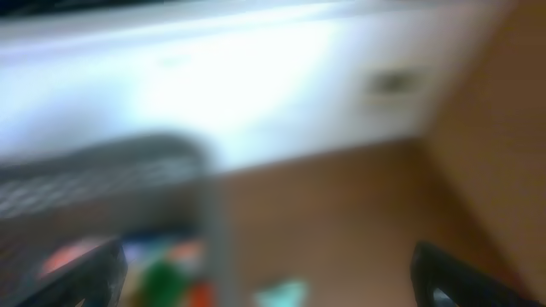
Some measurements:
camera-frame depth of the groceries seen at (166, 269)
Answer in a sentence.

In this image, the depth of the groceries seen at (166, 269) is roughly 48.8cm.

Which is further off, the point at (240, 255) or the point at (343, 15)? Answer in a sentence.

Of the point at (240, 255) and the point at (343, 15), the more distant from the viewpoint is the point at (240, 255).

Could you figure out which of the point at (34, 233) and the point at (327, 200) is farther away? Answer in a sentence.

Between the point at (34, 233) and the point at (327, 200), the more distant from the lens is the point at (327, 200).

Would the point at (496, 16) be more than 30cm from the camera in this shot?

yes

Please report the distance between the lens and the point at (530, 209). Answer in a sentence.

The point at (530, 209) sits 50.6cm from the camera.

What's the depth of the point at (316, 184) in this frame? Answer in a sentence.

Along the camera's viewing axis, the point at (316, 184) is 67.5cm out.

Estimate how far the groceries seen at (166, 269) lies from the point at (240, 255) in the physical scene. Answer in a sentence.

The direct distance between the point at (240, 255) and the groceries seen at (166, 269) works out to 14.9cm.

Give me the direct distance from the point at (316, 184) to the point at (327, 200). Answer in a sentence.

The distance separating the point at (316, 184) and the point at (327, 200) is roughly 4.8cm.

